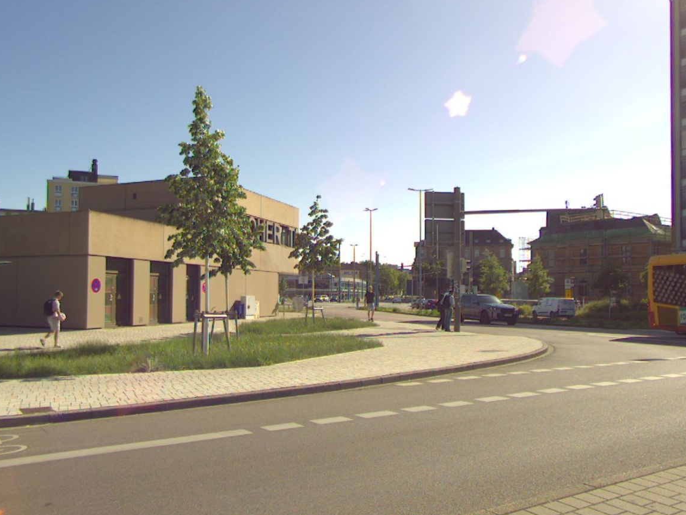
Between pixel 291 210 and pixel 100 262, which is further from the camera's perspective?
pixel 291 210

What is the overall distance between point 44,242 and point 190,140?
12840 millimetres

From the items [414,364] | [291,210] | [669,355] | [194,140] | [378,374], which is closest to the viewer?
[378,374]

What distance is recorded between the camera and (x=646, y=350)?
16.0 metres

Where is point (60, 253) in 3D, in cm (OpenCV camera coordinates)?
(-1138, -19, 2252)

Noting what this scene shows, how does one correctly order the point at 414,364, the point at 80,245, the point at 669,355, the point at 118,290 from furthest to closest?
the point at 118,290 → the point at 80,245 → the point at 669,355 → the point at 414,364

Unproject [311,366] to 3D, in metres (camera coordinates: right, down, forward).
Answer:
(-0.62, 2.00, 11.17)

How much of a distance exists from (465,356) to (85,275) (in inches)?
620

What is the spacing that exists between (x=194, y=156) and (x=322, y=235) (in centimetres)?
1397

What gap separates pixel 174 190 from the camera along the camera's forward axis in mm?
13841

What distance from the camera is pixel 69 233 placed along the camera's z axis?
2240 cm

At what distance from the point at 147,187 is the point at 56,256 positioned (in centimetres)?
1030

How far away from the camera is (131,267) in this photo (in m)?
24.8

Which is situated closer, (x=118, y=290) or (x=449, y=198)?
(x=118, y=290)

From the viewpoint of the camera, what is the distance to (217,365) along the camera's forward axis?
36.5 ft

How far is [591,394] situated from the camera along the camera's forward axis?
872 centimetres

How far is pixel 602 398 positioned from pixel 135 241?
21.2 metres

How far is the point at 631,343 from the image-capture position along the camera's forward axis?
18.2 meters

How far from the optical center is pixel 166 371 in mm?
10115

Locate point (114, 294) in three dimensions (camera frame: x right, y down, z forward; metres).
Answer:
(-9.86, 1.51, 24.38)

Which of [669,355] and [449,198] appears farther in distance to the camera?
[449,198]

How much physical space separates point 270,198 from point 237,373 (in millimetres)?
29794

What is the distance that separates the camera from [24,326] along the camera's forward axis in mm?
21216
